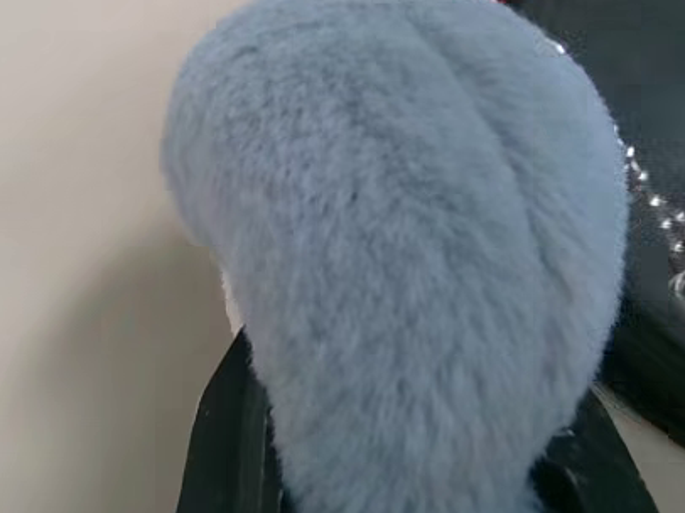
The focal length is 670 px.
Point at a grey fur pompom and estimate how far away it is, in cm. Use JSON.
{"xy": [412, 252], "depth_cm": 5.8}
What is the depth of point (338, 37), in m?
0.067
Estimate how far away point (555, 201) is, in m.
0.060
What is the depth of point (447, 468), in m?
0.057
